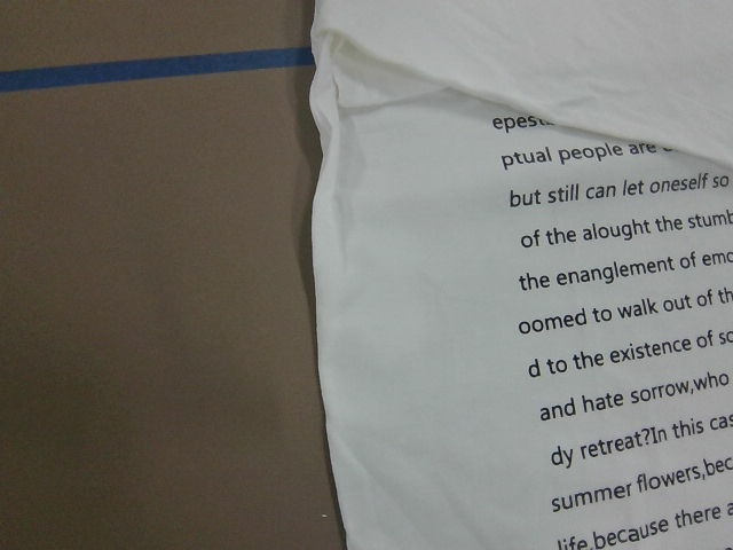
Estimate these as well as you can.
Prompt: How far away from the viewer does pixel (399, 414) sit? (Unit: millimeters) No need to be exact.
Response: 258 mm

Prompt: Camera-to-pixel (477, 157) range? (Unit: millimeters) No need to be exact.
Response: 284 mm

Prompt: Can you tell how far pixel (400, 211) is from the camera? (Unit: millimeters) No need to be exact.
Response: 272 mm

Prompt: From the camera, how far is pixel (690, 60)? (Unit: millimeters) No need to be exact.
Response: 320 mm

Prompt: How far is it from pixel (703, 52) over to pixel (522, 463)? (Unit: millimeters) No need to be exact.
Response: 270 mm

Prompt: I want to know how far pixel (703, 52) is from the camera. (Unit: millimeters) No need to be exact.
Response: 323 mm

